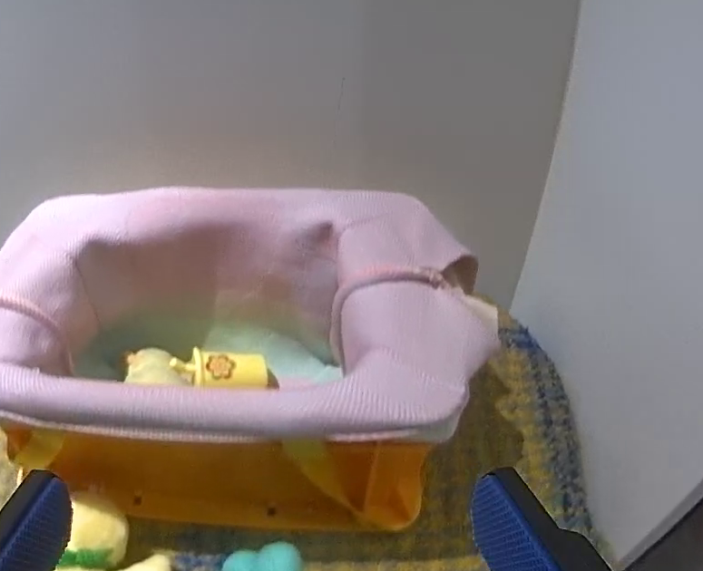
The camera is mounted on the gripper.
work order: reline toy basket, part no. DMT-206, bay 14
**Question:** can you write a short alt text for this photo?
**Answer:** a fabric-lined basket with toys inside sits on a plaid mat in a corner, seen between two gripper fingers.

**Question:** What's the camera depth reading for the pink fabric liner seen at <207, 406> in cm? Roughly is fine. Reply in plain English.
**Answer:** In camera coordinates, the pink fabric liner seen at <207, 406> has a depth of 25 centimetres.

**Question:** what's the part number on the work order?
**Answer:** DMT-206

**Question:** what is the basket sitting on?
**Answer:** a blue and yellow plaid mat

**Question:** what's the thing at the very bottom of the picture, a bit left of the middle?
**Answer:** part of a teal toy

